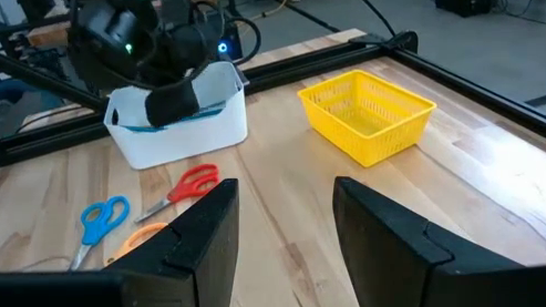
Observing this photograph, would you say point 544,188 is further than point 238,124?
No

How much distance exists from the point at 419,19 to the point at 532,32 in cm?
89.6

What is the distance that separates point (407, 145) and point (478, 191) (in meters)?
0.097

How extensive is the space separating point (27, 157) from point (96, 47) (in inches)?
14.43

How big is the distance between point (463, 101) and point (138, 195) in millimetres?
483

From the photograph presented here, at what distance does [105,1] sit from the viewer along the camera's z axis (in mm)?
341

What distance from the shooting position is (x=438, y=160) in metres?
0.449

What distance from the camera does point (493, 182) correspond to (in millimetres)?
405

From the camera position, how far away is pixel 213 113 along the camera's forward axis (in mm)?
509

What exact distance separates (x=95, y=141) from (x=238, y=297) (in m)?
0.406

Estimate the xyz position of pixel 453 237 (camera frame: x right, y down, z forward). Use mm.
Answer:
(35, 16, 73)

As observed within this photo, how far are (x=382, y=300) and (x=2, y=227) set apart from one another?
526 millimetres

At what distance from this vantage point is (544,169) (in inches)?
16.10

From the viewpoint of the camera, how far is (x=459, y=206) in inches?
15.13

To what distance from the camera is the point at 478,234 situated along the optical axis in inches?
13.90

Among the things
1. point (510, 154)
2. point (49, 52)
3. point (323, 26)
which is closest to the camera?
point (510, 154)

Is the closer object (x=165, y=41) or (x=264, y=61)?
(x=165, y=41)

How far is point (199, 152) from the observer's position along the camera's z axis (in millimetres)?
516

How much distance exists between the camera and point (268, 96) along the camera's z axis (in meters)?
0.645

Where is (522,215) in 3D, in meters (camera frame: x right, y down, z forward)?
(0.245, 0.061, 0.364)

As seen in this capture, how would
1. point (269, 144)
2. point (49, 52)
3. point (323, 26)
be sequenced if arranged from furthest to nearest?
1. point (323, 26)
2. point (49, 52)
3. point (269, 144)

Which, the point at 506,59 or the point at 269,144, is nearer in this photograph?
the point at 269,144

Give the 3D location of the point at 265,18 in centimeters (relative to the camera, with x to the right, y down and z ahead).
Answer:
(-8.5, -144.1, 377.6)
